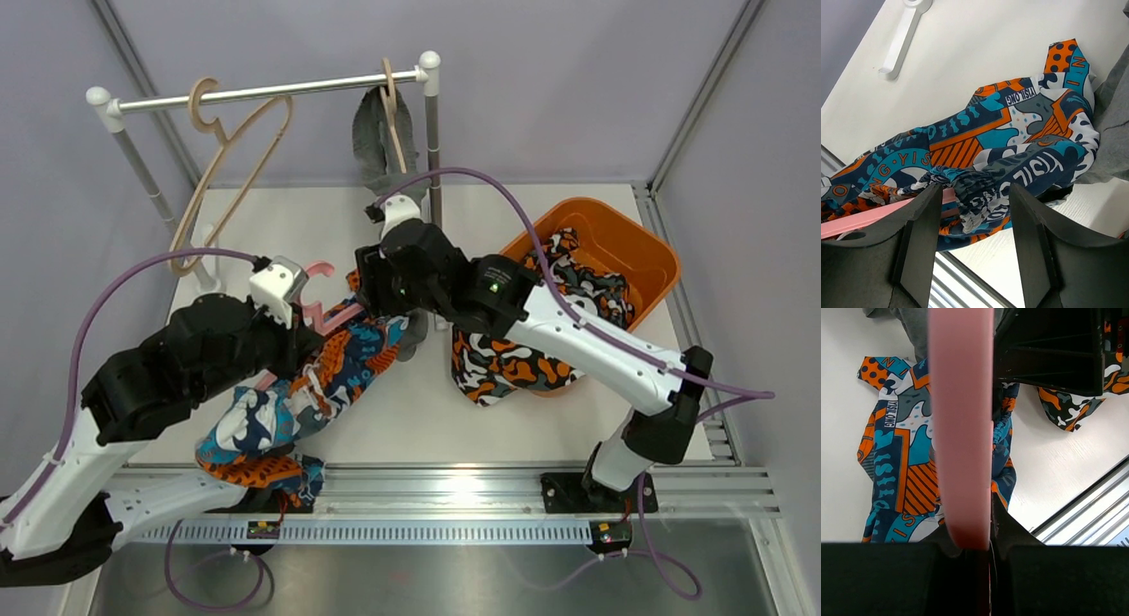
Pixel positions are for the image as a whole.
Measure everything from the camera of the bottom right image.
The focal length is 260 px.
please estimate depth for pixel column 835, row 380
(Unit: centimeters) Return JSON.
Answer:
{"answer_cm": 49.5}
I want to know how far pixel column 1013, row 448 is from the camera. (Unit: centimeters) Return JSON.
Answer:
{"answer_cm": 49.1}
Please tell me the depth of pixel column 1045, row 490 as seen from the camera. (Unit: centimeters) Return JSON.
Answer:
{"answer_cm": 47.8}
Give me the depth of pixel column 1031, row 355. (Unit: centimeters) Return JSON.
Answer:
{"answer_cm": 14.1}
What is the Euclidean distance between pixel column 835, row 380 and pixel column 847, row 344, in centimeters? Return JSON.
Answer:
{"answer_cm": 7.8}
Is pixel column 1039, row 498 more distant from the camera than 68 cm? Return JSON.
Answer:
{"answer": false}
